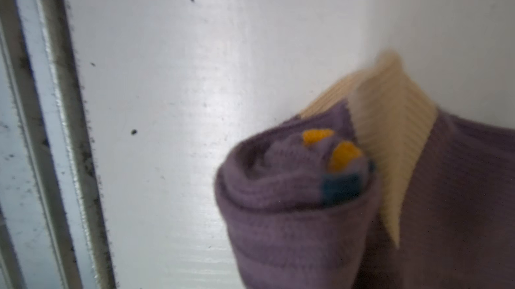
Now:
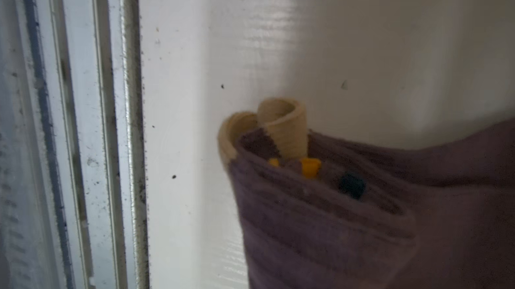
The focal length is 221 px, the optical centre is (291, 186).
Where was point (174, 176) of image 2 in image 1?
[134, 131]
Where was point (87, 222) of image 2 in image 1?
[3, 217]
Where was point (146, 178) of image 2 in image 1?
[91, 140]
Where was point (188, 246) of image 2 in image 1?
[165, 221]
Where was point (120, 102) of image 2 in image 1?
[32, 29]
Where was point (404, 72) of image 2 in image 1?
out of view
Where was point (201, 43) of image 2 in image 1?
out of view
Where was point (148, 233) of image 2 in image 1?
[103, 215]
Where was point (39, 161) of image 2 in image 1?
out of view
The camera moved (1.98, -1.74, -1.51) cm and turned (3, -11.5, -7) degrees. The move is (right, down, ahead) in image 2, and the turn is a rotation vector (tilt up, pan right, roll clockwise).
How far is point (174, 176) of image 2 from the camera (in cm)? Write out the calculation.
In image 1: (134, 131)
Lens distortion: small
Corrected for the turn = (134, 131) rotated by (-3, 11.5, 7) degrees = (200, 134)
Disparity in y = 134 - 176 = -42 px
Pixels from centre = 134 - 186 = -52 px
Depth = (focal length · move down - pixels from centre · move ahead) / disparity = (221 · (-1.74) - (-52) · (-1.51)) / (-42) = (-384.54 - 78.52) / (-42) = -463.06 / (-42) = 11.0 cm
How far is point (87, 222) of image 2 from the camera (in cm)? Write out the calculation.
In image 1: (3, 217)
Lens distortion: small
Corrected for the turn = (3, 217) rotated by (-3, 11.5, 7) degrees = (96, 195)
Disparity in y = 195 - 222 = -27 px
Pixels from centre = 195 - 186 = 9 px
Depth = (focal length · move down - pixels from centre · move ahead) / disparity = (221 · (-1.74) - 9 · (-1.51)) / (-27) = (-384.54 - (-13.59)) / (-27) = -370.95 / (-27) = 13.7 cm
